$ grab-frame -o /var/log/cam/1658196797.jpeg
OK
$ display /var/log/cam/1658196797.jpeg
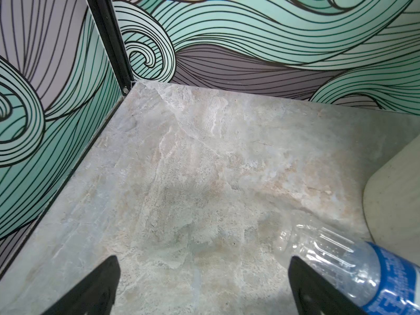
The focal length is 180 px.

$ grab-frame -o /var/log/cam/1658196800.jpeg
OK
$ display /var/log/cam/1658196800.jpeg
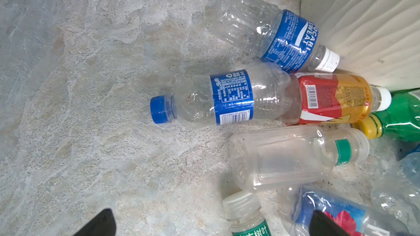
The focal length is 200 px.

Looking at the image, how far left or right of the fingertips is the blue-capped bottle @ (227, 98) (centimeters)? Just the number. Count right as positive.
1.9

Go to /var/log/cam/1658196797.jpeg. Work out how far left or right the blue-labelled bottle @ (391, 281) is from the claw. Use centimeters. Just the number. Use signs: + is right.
16.0

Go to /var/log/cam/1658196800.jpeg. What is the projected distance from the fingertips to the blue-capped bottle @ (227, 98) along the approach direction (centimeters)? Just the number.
13.2

